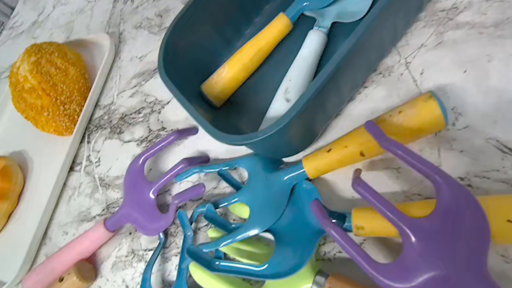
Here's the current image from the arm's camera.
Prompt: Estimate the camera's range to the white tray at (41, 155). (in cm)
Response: 41.7

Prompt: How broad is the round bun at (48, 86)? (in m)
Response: 0.098

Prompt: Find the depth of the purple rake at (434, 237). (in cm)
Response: 17.6

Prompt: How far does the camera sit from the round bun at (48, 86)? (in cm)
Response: 38.0

